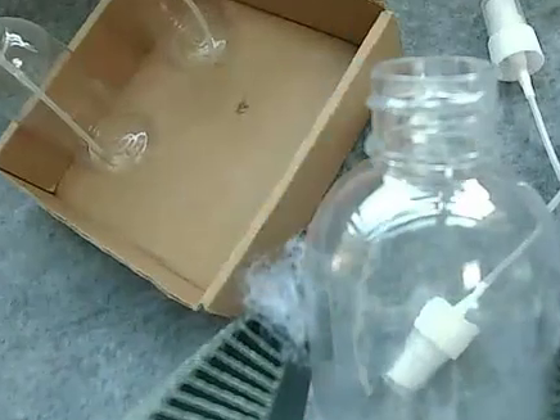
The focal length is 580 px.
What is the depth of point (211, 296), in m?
0.229
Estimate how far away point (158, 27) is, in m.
0.301
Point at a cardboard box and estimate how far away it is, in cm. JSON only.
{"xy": [254, 132], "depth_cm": 29.9}
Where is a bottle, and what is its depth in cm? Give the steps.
Position in the image: (9, 55)
Opposite edges: (11, 120), (60, 43)
Apparent span = sqrt((60 - 11)^2 + (120 - 43)^2) = 91 px
Physical span: about 4.0 cm
Depth = focal length * physical span / apparent span = 580 * 4.0 / 91 = 25.5 cm
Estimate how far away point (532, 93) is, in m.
0.258
